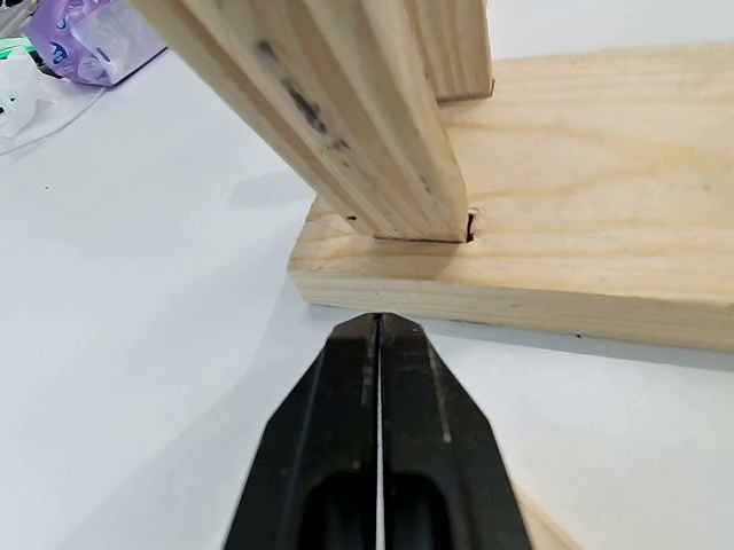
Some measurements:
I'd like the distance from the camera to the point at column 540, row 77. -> roughly 15.4cm
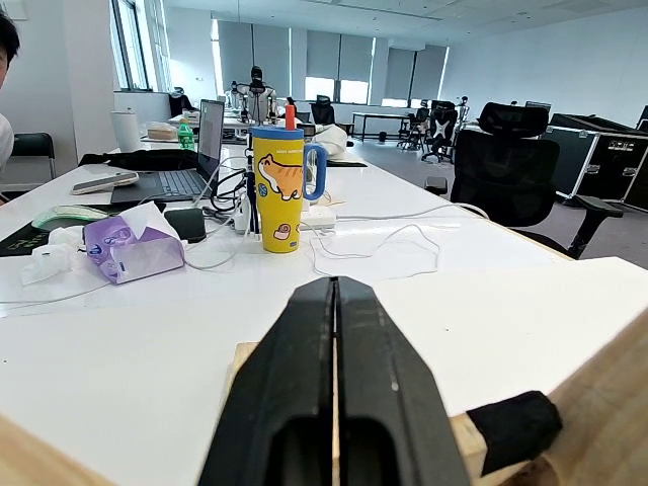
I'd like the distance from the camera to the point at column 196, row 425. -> roughly 26.0cm
